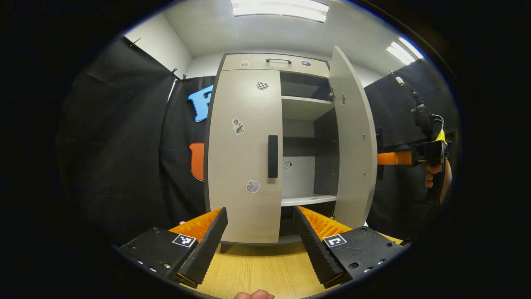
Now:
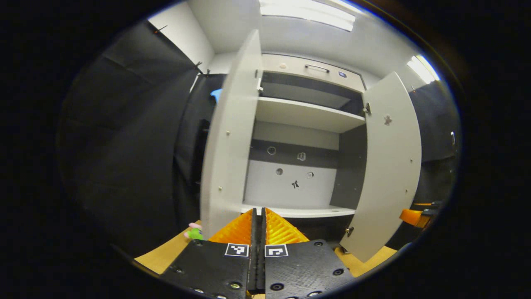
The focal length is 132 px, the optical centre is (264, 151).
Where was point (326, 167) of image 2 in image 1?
[304, 155]
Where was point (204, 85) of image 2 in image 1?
[181, 90]
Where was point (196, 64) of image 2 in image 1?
[172, 71]
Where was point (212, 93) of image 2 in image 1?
[189, 97]
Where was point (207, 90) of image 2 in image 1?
[185, 94]
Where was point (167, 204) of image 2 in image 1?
[161, 207]
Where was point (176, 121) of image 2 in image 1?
[159, 127]
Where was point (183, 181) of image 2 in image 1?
[172, 184]
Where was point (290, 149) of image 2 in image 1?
hidden
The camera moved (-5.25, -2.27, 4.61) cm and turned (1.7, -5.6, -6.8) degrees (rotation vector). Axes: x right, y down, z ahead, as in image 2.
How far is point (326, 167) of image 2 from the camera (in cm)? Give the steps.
Match in image 1: (304, 155)
Lens distortion: too large to triangulate
Depth ≈ 65.1 cm
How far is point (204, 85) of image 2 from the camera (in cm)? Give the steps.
Match in image 1: (181, 90)
Lens distortion: too large to triangulate
Depth ≈ 89.8 cm
